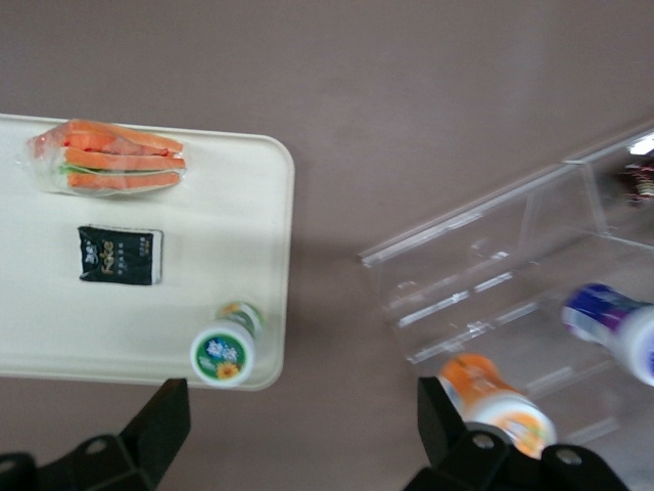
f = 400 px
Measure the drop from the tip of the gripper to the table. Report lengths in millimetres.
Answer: 265mm
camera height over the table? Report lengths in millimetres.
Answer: 410mm
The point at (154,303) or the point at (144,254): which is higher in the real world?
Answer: the point at (144,254)
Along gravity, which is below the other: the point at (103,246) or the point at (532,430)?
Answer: the point at (103,246)
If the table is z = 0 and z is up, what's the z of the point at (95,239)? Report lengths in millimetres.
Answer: 32mm
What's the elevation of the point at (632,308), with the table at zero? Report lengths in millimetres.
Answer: 150mm
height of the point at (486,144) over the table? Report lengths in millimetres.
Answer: 0mm
